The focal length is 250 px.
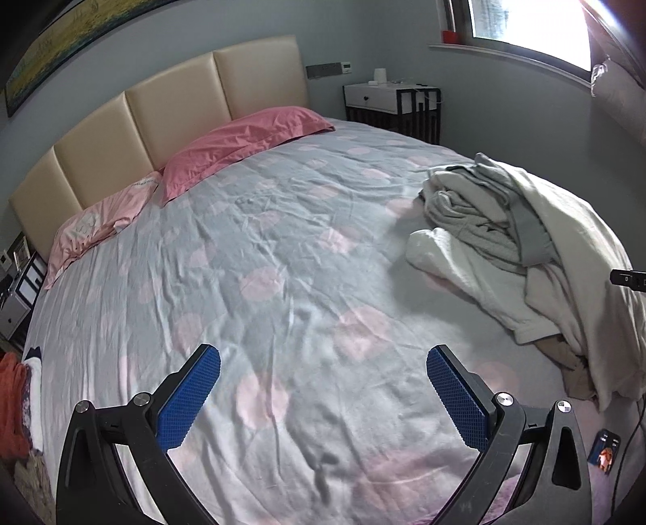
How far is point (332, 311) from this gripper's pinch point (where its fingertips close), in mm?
194

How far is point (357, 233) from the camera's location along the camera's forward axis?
0.423 meters

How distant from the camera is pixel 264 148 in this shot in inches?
33.35

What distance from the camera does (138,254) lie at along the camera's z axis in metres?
0.534

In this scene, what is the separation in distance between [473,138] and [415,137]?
36.9 cm

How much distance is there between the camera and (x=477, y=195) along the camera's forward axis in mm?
331

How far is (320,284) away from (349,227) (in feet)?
0.442

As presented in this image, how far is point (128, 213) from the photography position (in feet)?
2.284

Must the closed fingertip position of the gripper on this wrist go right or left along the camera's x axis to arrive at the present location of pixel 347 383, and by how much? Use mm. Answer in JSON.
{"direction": "right", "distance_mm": 27}

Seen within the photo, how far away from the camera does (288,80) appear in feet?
3.399

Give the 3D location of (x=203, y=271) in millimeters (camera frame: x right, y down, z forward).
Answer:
(-227, -3, 433)

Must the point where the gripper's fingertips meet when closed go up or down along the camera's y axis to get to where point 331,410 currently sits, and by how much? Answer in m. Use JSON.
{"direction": "down", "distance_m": 0.112}

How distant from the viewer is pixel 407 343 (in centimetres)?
27.4

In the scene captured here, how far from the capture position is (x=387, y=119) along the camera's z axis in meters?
1.175

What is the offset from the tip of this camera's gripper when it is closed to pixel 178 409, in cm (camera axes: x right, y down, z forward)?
(-5.3, 1.5, -6.1)

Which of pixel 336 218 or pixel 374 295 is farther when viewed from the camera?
pixel 336 218

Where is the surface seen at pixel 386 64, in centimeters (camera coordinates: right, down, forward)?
(44.1, -145.9, 123.3)

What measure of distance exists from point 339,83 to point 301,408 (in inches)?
67.20

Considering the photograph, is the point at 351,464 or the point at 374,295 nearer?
the point at 351,464

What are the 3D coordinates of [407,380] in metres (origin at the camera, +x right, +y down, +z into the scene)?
(0.093, 0.117, 0.244)

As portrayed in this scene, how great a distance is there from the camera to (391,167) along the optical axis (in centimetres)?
58.8

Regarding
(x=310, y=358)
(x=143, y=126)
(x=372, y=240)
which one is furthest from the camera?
(x=143, y=126)

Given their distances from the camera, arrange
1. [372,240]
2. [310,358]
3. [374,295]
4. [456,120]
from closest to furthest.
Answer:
[310,358]
[374,295]
[372,240]
[456,120]

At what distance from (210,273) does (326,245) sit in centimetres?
21.9

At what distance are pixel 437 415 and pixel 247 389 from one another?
220 mm

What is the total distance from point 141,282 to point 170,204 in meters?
0.366
